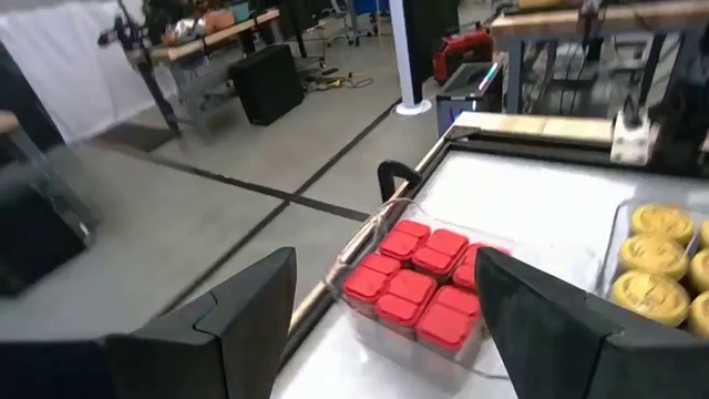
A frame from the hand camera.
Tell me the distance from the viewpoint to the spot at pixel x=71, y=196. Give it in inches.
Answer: 98.4in
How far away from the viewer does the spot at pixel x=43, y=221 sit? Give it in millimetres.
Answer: 2180mm
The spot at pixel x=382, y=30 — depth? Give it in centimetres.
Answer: 537.2cm
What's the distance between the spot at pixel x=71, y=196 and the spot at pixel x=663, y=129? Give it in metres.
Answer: 3.158m
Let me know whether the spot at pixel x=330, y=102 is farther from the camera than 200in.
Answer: No
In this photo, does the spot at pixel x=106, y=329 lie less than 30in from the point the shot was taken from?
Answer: No
